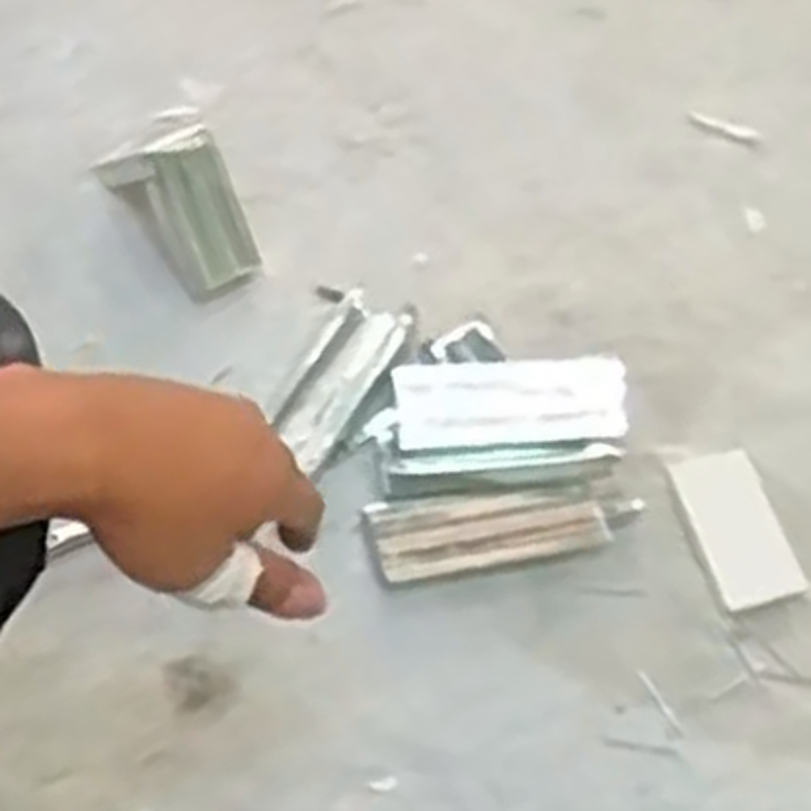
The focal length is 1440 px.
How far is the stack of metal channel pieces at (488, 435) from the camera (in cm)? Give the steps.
Edges: (379, 443), (629, 430)
Real size ≈ 15.3 cm
Size in the image = √((629 − 379)² + (443 − 430)²) = 250 px
Distance from the camera = focal length × real size ÷ size in the image = 1440 × 15.3 ÷ 250 = 88.1 cm
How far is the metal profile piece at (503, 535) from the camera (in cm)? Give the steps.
Edges: (363, 533), (645, 506)
Real size ≈ 17.0 cm
Size in the image = √((645 − 363)² + (533 − 506)²) = 283 px
Distance from the camera = focal length × real size ÷ size in the image = 1440 × 17.0 ÷ 283 = 86.5 cm
